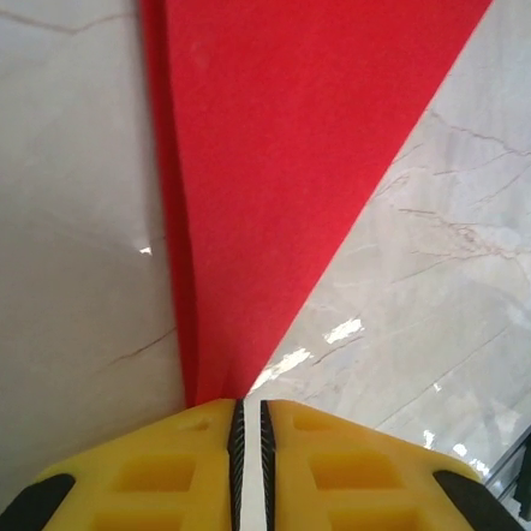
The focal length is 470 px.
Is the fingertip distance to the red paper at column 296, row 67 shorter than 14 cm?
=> yes
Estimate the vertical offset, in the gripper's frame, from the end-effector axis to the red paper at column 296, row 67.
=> 6.4 cm up
